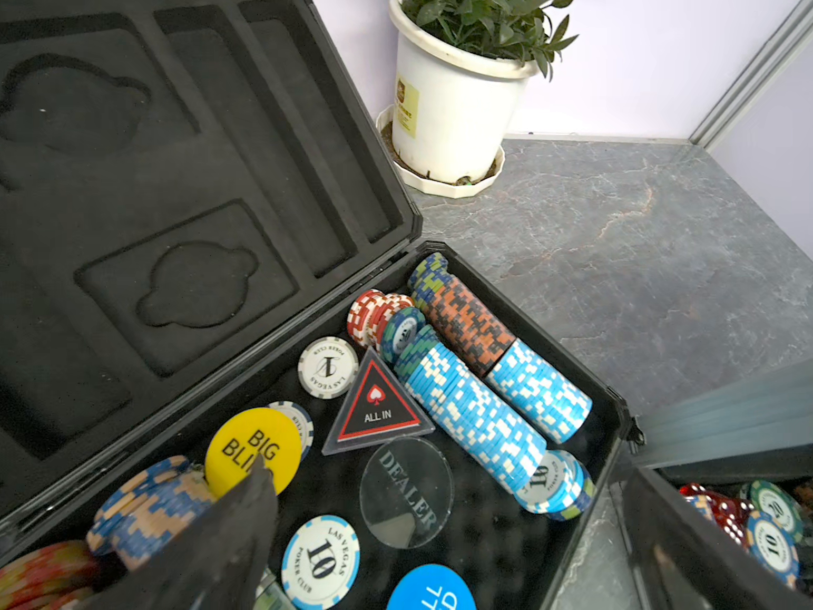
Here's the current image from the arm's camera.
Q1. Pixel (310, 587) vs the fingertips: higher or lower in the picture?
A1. lower

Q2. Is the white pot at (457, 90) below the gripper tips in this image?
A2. no

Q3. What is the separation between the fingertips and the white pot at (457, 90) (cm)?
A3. 33 centimetres

